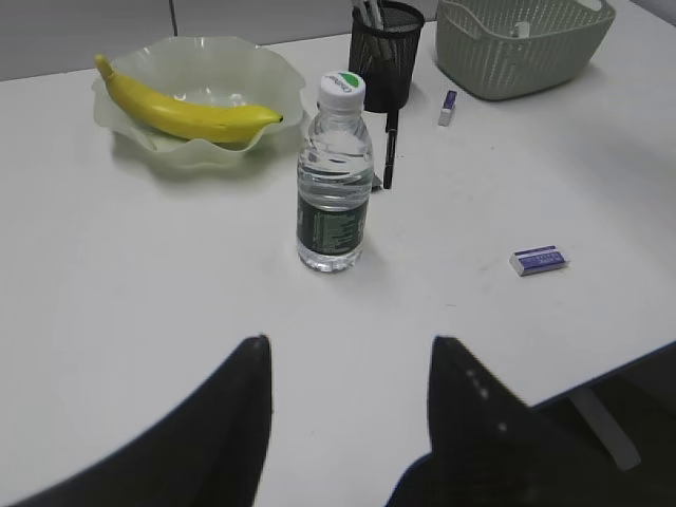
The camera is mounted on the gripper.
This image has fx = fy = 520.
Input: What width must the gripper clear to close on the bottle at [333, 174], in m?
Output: Roughly 0.057 metres.
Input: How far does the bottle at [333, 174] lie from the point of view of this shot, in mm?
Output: It's about 374 millimetres away.
